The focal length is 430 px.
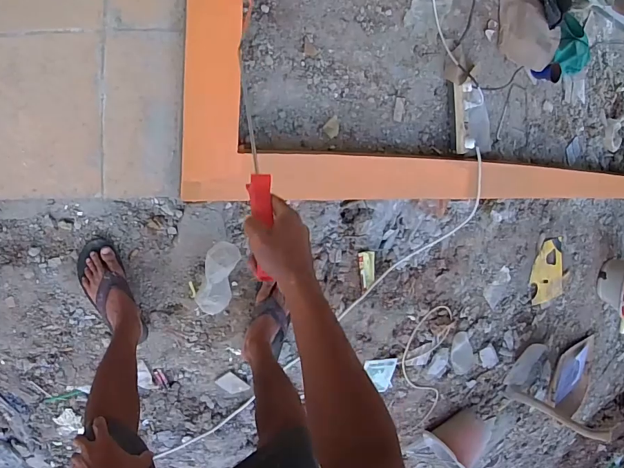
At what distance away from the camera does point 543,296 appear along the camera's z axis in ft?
5.332

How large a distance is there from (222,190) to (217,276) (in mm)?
200

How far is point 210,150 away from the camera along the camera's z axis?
0.857 metres

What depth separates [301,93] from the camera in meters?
0.989

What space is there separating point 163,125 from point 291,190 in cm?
39.4

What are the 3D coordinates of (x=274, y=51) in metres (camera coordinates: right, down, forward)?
(-0.070, -0.416, 0.912)

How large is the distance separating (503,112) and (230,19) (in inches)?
37.59

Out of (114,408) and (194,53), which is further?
(194,53)

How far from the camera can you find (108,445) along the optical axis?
502 millimetres

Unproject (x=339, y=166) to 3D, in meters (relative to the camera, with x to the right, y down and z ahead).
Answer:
(0.075, -0.175, 1.108)

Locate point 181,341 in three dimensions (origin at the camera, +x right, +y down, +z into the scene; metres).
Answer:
(-0.340, 0.294, 1.080)

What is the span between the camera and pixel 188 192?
2.887 ft

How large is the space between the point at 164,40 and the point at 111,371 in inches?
26.36

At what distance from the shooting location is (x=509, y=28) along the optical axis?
3.849 ft

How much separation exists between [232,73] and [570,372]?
213.1 centimetres

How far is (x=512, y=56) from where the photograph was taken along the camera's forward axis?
1223 millimetres

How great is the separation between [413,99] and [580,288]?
1374 millimetres

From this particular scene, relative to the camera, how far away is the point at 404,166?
46.77 inches

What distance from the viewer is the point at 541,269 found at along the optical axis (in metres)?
1.603
